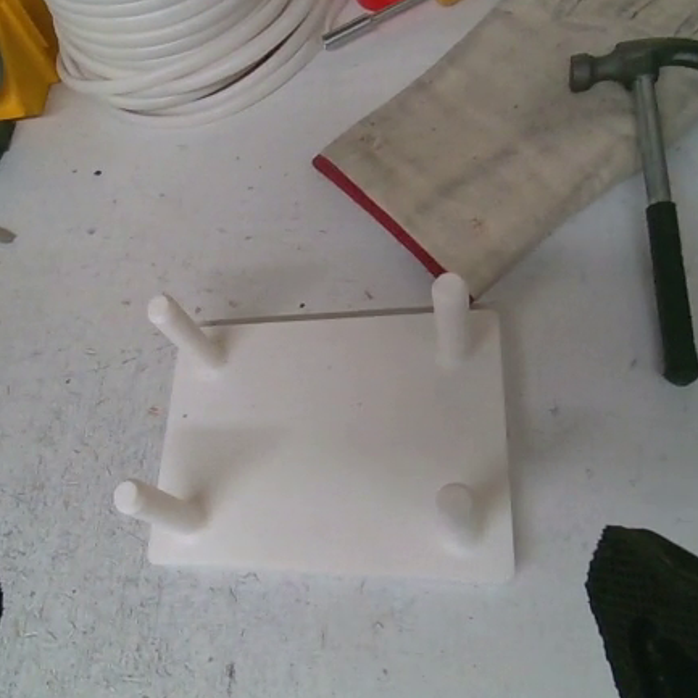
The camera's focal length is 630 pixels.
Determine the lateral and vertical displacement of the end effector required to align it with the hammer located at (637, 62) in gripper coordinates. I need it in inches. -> In the gripper's frame, pointing the fingers straight at the hammer located at (637, 62) calls for a shift of 6.5 in right and 2.5 in up.
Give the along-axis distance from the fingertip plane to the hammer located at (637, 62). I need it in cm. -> Around 25.4 cm to go.
